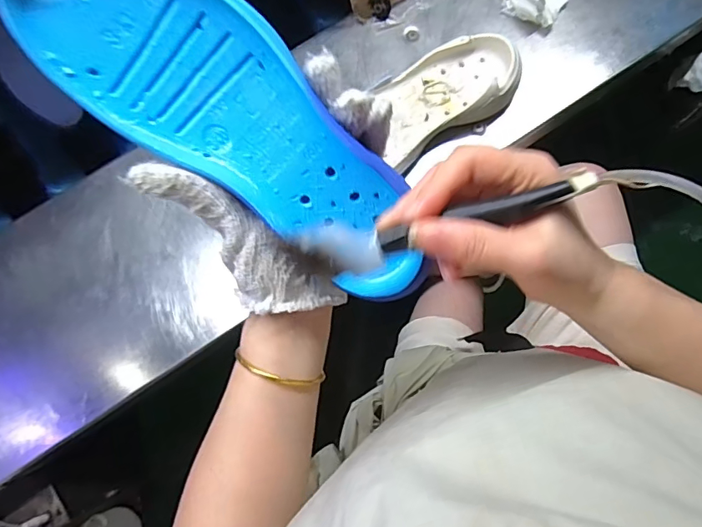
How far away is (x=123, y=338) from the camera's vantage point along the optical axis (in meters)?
0.569

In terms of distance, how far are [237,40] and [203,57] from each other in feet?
0.067

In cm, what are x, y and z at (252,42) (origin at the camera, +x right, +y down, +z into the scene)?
(-4.8, -11.4, 26.7)

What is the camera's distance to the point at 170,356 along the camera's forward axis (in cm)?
55.0

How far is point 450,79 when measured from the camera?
1.739 feet

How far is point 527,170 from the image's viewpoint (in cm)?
23.0

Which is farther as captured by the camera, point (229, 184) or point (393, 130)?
point (393, 130)

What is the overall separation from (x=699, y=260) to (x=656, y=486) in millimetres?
1230

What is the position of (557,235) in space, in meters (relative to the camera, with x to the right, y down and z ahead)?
(0.103, -0.014, 0.225)

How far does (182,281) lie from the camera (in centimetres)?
57.1

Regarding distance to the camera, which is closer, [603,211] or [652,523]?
[652,523]

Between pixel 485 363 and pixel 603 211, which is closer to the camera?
pixel 485 363

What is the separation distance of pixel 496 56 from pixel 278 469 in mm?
461

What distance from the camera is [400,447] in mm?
260

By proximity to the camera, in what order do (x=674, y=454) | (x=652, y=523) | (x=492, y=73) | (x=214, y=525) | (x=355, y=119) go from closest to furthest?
(x=652, y=523)
(x=674, y=454)
(x=355, y=119)
(x=214, y=525)
(x=492, y=73)

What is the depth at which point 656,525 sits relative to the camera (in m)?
0.164

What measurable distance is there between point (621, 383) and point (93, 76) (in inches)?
12.80

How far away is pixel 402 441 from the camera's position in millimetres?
267

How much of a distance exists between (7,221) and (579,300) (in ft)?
2.163

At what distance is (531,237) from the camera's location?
22.0 centimetres

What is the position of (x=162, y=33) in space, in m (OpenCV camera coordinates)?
(-0.092, -0.115, 0.268)

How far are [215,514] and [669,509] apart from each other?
25.7cm

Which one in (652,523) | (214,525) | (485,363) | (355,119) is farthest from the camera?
(485,363)
